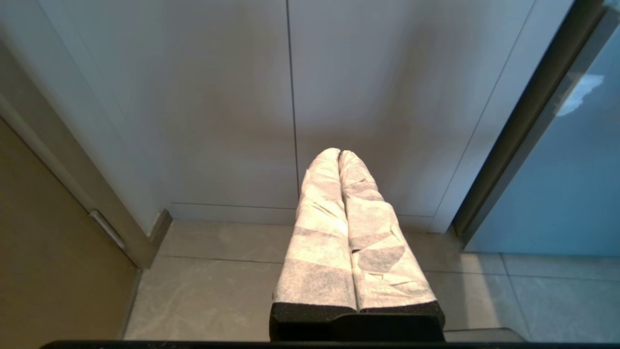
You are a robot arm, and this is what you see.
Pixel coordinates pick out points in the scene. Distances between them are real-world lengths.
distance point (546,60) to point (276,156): 68.8 cm
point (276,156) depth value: 92.8 cm
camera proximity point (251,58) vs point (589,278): point (251,58)
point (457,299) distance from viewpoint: 101.0 cm
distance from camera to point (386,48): 66.9 cm
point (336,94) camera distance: 76.0 cm
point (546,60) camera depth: 69.7 cm
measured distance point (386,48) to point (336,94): 15.1 cm
